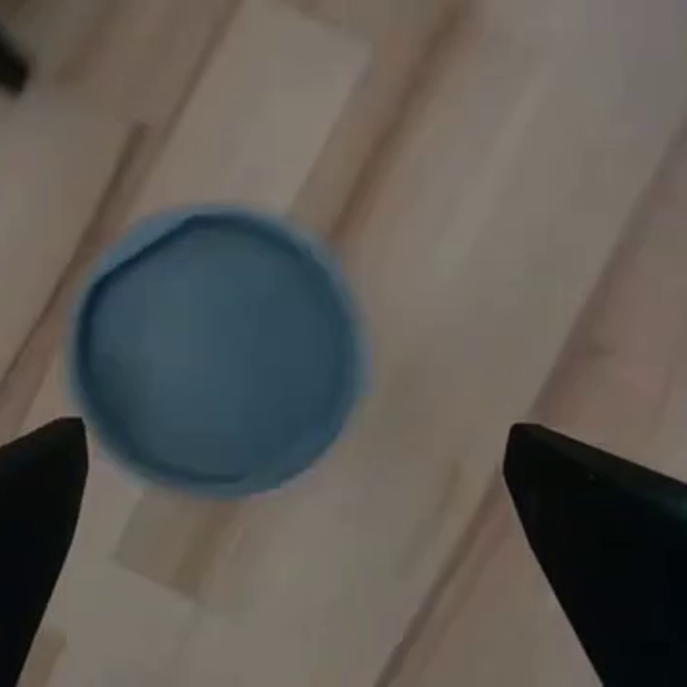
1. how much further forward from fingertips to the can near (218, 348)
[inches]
About 1.2 in along the axis.
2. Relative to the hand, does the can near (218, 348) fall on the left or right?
Left, as far as I can tell.
